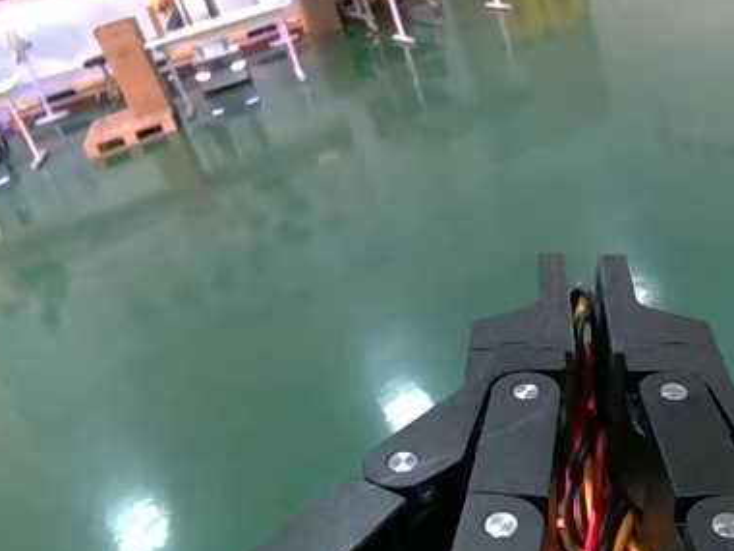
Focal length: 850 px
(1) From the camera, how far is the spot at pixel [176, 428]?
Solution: about 262.4 centimeters
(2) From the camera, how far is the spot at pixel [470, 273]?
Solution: about 289.6 centimeters
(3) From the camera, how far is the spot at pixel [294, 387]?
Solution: about 261.8 centimeters
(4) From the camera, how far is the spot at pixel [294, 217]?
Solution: about 383.6 centimeters
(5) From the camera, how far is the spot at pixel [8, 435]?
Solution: about 289.1 centimeters
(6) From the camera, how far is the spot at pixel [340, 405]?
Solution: about 246.0 centimeters
